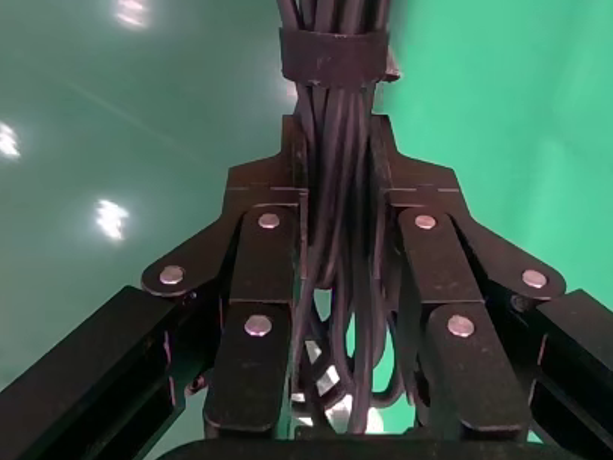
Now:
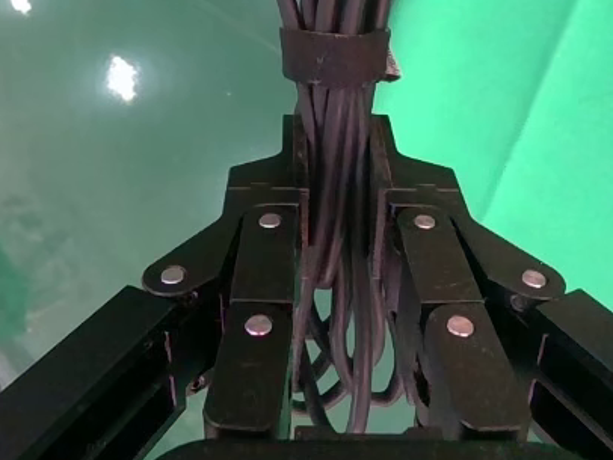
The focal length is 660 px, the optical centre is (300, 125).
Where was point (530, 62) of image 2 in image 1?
hidden
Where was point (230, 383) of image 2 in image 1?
on the gripper
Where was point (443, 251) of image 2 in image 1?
on the gripper
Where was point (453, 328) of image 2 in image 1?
on the gripper
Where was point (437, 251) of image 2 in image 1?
on the gripper
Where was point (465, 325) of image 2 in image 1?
on the gripper
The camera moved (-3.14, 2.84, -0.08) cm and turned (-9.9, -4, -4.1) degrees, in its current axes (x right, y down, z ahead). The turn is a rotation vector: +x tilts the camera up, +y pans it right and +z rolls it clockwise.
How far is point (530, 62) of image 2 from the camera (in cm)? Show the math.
Match in image 1: hidden, so can't triangulate
Estimated depth ≈ 41.7 cm
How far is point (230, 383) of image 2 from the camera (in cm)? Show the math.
Match in image 1: it moves with the camera, so can't triangulate
Estimated depth ≈ 8.5 cm
